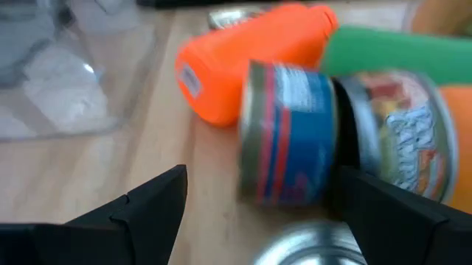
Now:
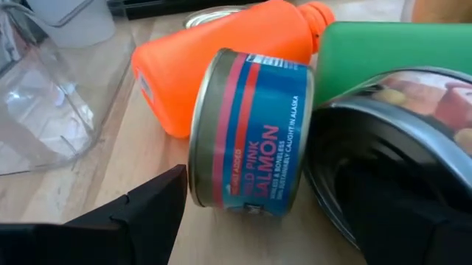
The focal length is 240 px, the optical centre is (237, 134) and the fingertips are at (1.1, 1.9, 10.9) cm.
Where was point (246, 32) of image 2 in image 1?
[270, 31]
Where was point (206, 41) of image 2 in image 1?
[238, 40]
